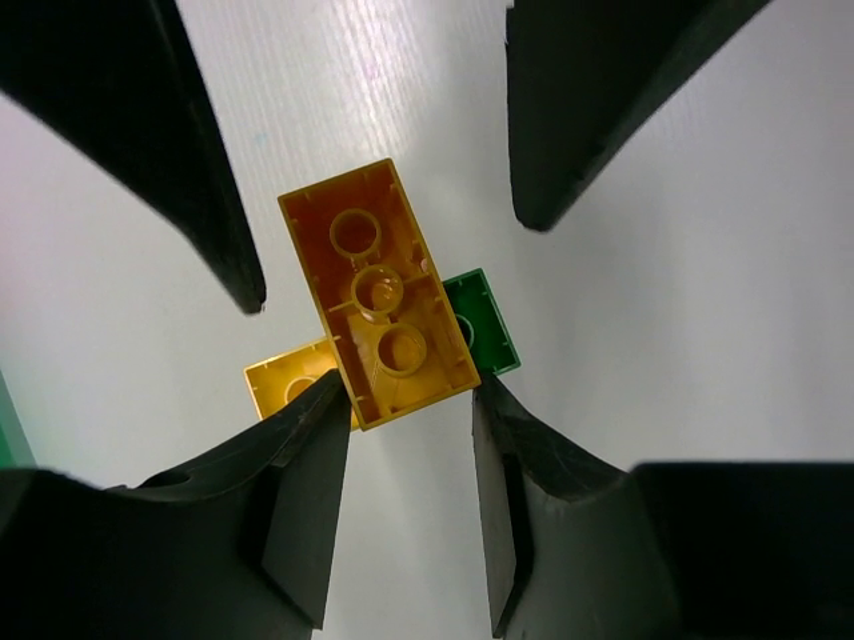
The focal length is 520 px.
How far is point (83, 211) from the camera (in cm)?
28.8
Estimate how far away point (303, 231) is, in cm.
14.4
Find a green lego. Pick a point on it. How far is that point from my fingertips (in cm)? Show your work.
Where the fingertips would meet: pixel (410, 384), depth ≈ 14.9 cm
Green lego: pixel (470, 294), depth ≈ 16.3 cm
Forward = object depth - fingertip depth = 16.3 - 14.9 = 1.4 cm
Right of the fingertips ≈ 1.8 cm
Down from the fingertips ≈ -2.7 cm
Distance = √(forward² + right² + down²) = √(1.4² + 1.8² + (-2.7)²) = 3.5 cm
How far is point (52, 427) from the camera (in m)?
0.31
